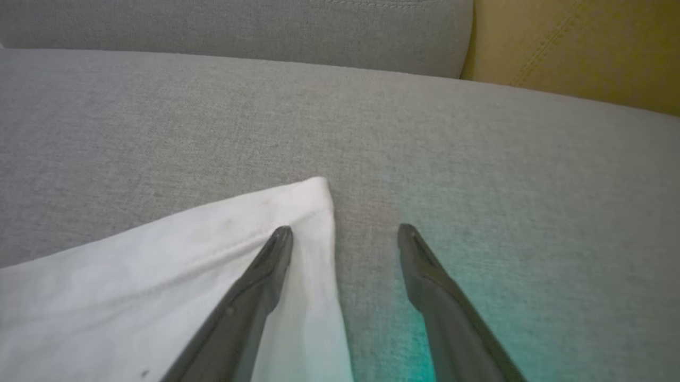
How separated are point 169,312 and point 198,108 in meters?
0.095

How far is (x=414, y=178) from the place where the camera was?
11.4 cm

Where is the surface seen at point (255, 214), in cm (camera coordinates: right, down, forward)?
(-3.4, 0.1, 10.3)

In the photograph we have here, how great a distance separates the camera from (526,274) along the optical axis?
0.322ft

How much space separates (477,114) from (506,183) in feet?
0.141

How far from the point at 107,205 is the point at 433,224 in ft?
0.432

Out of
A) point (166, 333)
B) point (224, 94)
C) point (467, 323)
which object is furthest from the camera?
point (224, 94)

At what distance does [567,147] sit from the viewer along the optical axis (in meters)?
0.128

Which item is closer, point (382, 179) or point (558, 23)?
point (382, 179)

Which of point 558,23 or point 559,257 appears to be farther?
point 558,23

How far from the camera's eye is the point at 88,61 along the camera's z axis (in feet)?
0.478

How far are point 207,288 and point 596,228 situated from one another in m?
0.159

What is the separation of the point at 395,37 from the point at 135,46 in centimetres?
26.8

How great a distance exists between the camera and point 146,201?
10.4 centimetres

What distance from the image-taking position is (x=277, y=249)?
0.091m

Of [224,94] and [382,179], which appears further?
[224,94]

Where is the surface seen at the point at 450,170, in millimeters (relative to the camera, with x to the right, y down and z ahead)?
(49, -19, 117)

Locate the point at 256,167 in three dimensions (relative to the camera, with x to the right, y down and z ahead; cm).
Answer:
(-3.6, -1.9, 11.3)

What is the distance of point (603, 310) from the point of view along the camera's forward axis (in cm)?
9.4

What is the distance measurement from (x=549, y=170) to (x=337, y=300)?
115 mm

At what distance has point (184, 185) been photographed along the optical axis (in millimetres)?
108

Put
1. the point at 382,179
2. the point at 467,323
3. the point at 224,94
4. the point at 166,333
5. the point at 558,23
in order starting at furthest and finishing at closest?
the point at 558,23 → the point at 224,94 → the point at 382,179 → the point at 166,333 → the point at 467,323

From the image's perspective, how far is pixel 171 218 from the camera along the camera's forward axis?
0.101 m
